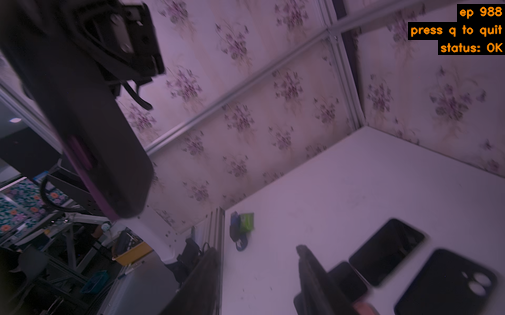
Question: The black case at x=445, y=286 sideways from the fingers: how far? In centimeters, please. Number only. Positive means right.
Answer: +31.6

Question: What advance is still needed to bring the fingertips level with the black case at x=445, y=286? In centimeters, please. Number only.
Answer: 11.2

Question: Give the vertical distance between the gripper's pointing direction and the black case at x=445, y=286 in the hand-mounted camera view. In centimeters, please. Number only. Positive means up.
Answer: -22.4

